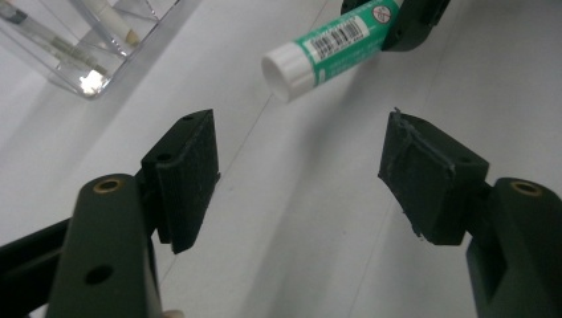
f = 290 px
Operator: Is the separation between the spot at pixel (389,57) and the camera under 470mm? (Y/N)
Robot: Y.
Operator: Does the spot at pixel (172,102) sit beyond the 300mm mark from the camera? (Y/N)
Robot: N.
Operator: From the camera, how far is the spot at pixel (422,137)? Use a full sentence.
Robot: The spot at pixel (422,137) appears at a camera distance of 88mm.
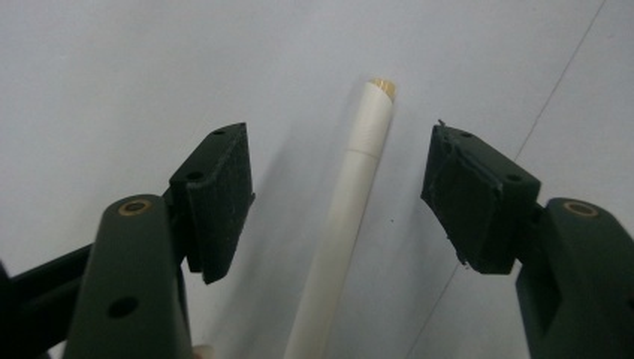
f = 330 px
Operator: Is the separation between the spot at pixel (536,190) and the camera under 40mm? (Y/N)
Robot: N.
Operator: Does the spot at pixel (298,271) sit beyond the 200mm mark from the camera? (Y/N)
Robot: N.
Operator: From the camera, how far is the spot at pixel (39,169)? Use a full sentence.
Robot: The spot at pixel (39,169) appears at a camera distance of 129mm.
